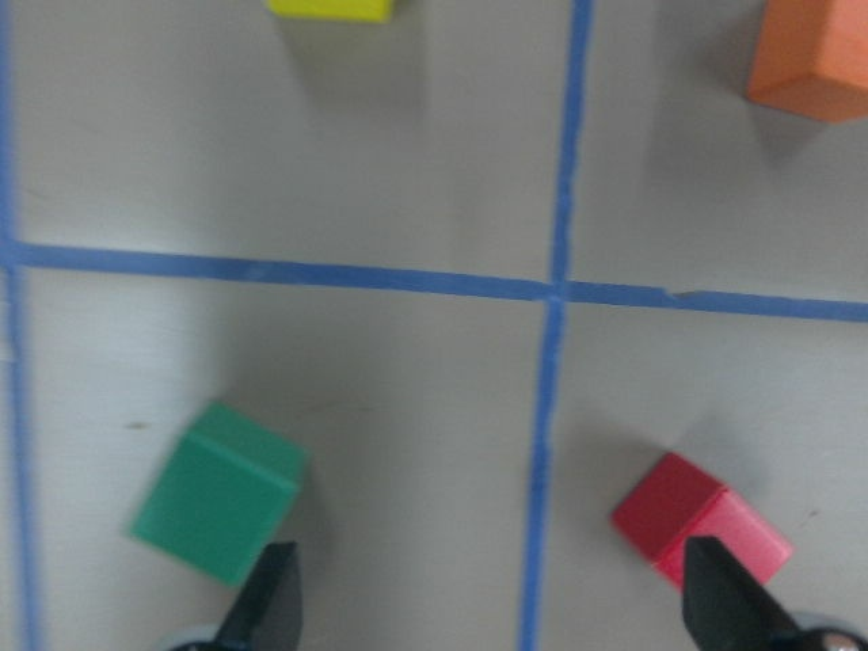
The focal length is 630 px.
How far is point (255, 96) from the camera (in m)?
0.273
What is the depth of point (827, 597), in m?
0.346
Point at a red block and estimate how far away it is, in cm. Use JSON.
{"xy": [680, 502], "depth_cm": 28.9}
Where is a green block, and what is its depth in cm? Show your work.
Location: (227, 484)
Endpoints: (185, 561), (261, 427)
Size in the image = √((261 − 185)² + (561 − 427)²) = 154 px
Physical size ≈ 6.2 cm
Distance from the camera = focal length × physical size / size in the image = 630 × 6.2 / 154 = 25.4 cm
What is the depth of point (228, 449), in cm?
24.7
